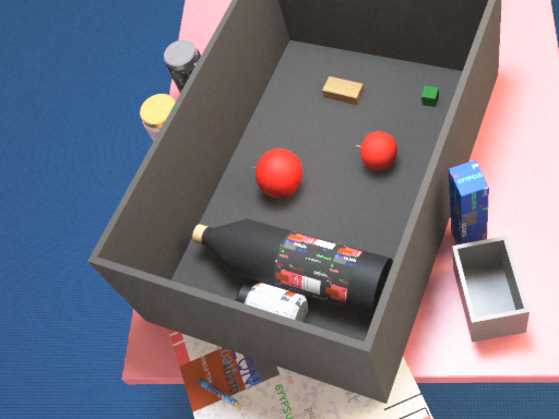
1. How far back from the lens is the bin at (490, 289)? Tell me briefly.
About 1.13 meters.
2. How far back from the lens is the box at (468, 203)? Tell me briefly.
About 1.03 meters.
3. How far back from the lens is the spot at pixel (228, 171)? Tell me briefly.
About 1.33 meters.
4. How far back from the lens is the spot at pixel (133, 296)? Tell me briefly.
About 1.11 meters.
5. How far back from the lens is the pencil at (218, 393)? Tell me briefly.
About 1.13 meters.
